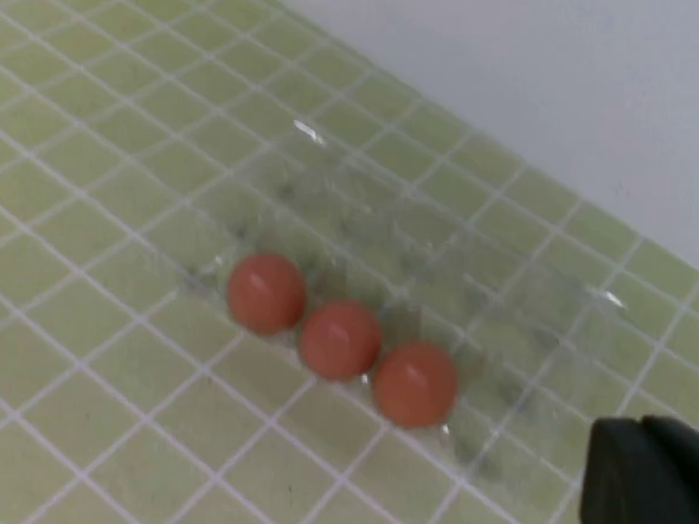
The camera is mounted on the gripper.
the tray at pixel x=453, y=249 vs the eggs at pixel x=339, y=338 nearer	the eggs
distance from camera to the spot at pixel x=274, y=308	0.38 m
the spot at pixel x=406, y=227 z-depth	0.48 m
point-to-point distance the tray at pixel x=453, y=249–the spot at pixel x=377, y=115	0.13 m
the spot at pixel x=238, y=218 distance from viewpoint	0.46 m
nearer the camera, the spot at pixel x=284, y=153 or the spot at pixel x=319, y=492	the spot at pixel x=319, y=492
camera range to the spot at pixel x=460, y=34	0.52 m
